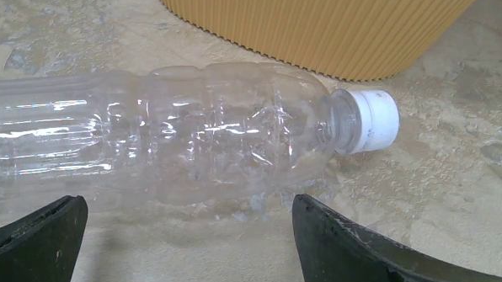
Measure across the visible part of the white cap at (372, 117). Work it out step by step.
Actual size ≈ 2.8 cm
Opposite edges: (372, 90), (374, 149)
Apparent size = √((374 − 372)² + (149 − 90)²) = 59 px
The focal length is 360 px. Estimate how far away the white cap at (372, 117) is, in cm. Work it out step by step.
Distance = focal length × actual size / apparent size = 360 × 2.8 / 59 = 17.1 cm
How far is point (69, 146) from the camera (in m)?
0.145
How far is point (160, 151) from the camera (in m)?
0.155
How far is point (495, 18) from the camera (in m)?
0.258
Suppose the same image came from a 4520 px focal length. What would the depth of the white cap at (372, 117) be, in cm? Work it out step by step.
Distance = focal length × actual size / apparent size = 4520 × 2.8 / 59 = 214.5 cm
